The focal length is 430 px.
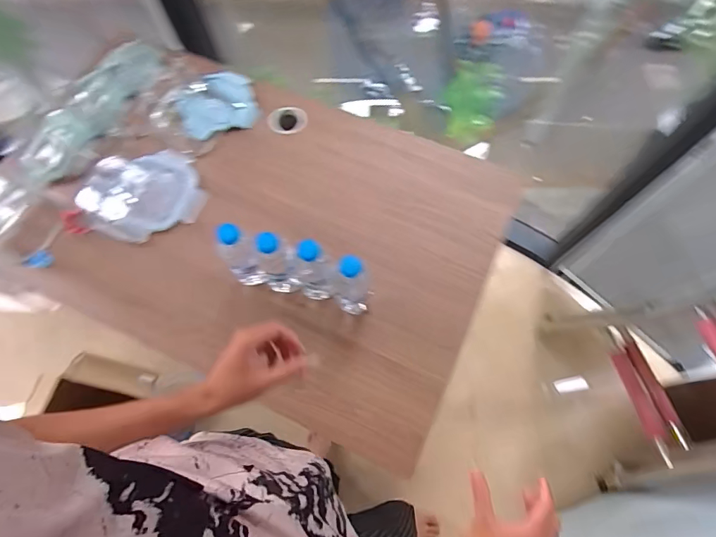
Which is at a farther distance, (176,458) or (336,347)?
(336,347)

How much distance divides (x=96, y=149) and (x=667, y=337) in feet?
5.186

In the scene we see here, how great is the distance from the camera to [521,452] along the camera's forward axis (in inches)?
47.48

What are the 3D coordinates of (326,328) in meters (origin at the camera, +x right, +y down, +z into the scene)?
(-0.054, 0.103, 0.743)

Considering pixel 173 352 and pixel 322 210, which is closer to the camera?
pixel 173 352

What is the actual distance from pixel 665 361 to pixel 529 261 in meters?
0.498

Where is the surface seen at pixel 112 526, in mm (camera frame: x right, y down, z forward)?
(-161, 170, 281)

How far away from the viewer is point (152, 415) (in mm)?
455

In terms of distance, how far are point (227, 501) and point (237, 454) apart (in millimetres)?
104

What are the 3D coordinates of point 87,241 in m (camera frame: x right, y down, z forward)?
(-0.486, -0.049, 0.770)

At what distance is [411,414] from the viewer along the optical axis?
69.5 cm

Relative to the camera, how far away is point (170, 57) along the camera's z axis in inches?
35.13

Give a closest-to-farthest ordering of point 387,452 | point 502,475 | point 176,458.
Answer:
point 176,458, point 387,452, point 502,475

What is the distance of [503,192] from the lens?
0.848m

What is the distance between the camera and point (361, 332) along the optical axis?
29.10 inches

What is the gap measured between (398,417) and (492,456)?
700 millimetres

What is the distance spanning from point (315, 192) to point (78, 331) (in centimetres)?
73.5

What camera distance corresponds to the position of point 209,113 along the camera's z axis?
86.9 cm

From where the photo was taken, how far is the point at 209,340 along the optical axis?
728 mm

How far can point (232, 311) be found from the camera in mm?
737

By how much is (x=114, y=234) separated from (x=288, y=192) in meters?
0.323

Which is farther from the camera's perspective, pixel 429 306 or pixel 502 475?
pixel 502 475

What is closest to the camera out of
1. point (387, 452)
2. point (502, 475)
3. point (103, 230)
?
point (387, 452)
